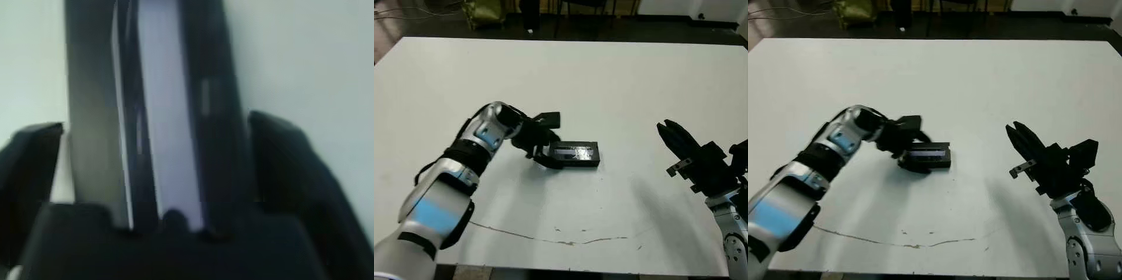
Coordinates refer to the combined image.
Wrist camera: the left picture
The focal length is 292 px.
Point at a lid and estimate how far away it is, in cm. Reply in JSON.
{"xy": [168, 95], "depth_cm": 10.1}
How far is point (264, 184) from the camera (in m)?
0.102
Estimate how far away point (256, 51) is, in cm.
12.6
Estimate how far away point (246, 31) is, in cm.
12.7
